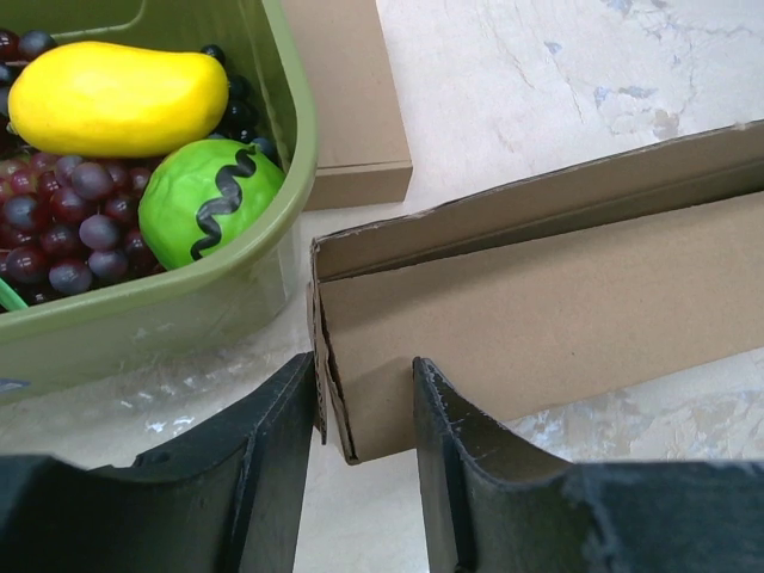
does the gripper need to shift left to line up with the paper box at (590,279)
(Y/N)
Answer:
N.
How far forward along the gripper's pointing direction does the paper box at (590,279) sit relative to the gripper's fingertips? (in metres) Use a full sentence.
Answer:
The axial distance from the jaws to the paper box at (590,279) is 0.034m.
whats the distance to the yellow mango from the gripper fingers
(in metres) Use a full sentence.
Answer:
The separation between the fingertips and the yellow mango measures 0.230m.
Along the viewing direction, how far away is the green fruit? (in metres) Use a full sentence.
Answer:
The depth of the green fruit is 0.220m.
Is the green fruit on the left or right of the gripper as seen in the photo? Use a full sentence.
Answer:
Aligning the TCP with the green fruit requires a shift to the left.
